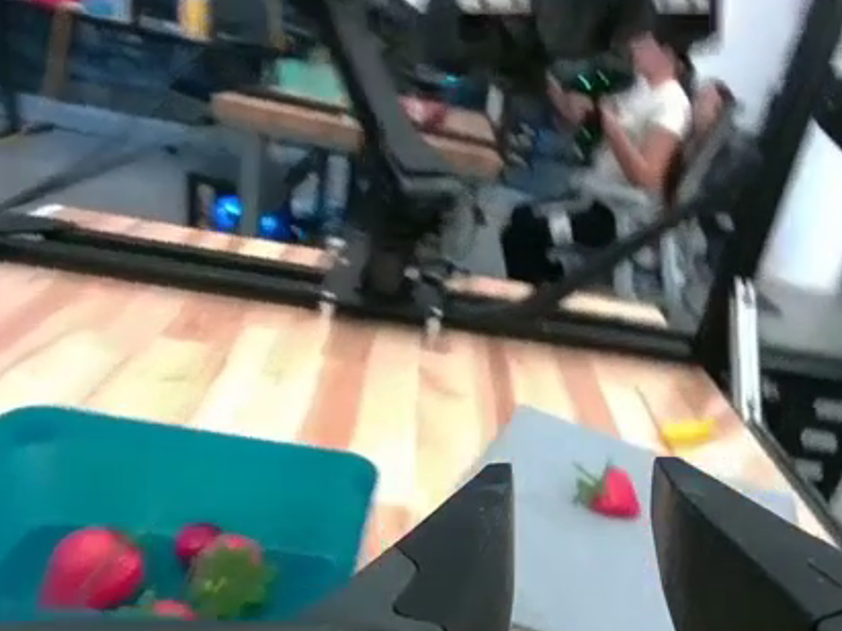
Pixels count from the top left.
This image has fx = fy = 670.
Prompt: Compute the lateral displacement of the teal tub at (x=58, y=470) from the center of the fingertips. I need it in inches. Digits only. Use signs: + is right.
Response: -9.9

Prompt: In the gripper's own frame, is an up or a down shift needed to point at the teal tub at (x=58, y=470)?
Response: down

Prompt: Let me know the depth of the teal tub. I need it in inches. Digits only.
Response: 13.5

